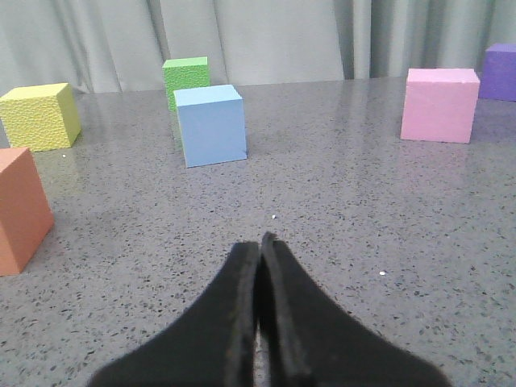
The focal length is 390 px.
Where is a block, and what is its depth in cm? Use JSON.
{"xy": [40, 116], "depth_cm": 42.8}
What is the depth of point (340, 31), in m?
0.651
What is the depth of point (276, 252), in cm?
10.7
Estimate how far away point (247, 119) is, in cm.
50.5
